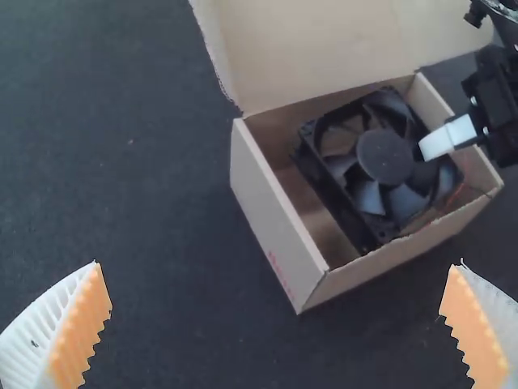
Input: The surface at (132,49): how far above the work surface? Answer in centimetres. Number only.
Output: 0.0
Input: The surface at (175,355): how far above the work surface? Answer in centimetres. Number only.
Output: 0.0
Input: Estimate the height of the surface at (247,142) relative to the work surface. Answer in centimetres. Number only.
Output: 8.8
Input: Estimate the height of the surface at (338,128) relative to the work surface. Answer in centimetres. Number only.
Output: 8.0
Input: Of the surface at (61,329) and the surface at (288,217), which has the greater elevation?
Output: surface at (61,329)
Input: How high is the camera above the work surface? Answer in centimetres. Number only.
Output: 32.8
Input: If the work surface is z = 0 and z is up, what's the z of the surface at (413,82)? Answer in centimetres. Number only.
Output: 8.0
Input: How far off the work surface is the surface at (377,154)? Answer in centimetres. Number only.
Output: 9.8
